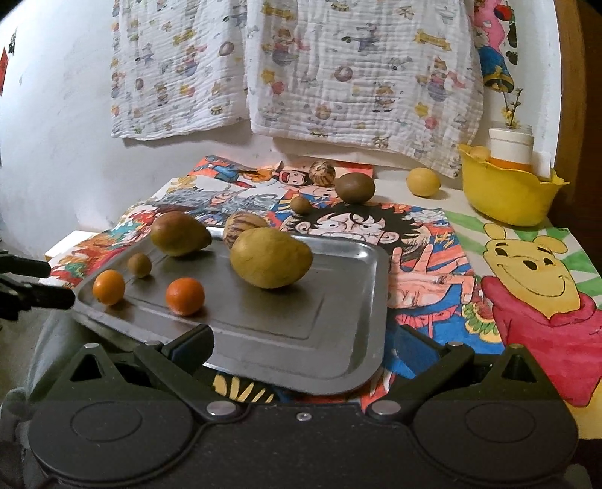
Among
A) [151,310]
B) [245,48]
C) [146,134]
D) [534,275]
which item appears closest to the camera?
[151,310]

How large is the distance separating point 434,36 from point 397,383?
0.554 metres

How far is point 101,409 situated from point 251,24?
61.7 centimetres

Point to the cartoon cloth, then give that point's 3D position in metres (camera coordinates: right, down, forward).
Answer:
(433, 263), at (0.133, 0.005, 0.271)

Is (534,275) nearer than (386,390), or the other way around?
(386,390)

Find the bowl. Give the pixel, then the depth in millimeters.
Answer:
(508, 196), 333 millimeters

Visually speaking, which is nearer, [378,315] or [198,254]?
[378,315]

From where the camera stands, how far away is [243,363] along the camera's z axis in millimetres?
167

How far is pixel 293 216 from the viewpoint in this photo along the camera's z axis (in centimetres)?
40.6

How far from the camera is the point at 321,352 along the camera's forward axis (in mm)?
192

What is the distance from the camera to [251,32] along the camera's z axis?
41.4 cm

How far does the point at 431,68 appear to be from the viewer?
392 millimetres

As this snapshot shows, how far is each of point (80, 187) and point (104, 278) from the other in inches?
41.69

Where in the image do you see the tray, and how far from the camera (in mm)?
(301, 331), 212 mm

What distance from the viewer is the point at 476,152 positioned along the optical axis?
40.5cm

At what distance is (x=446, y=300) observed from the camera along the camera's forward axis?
8.27 inches

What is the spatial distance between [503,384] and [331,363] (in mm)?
138

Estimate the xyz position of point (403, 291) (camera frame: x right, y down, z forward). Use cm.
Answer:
(9.0, 3.0, 24.4)

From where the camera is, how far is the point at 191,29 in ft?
1.548

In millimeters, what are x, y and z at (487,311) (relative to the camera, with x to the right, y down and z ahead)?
(136, 39, 174)
